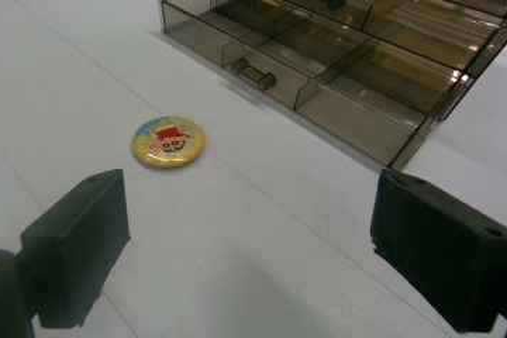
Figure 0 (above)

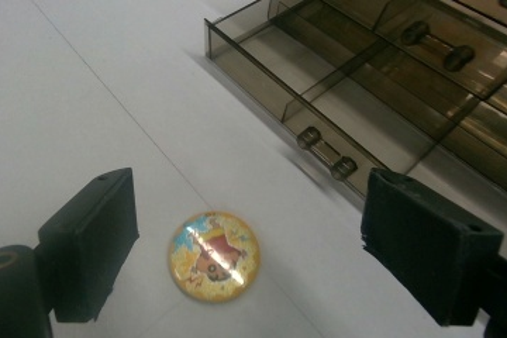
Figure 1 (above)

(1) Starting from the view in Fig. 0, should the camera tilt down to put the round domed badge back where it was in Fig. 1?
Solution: no
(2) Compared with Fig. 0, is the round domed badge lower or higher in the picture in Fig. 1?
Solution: lower
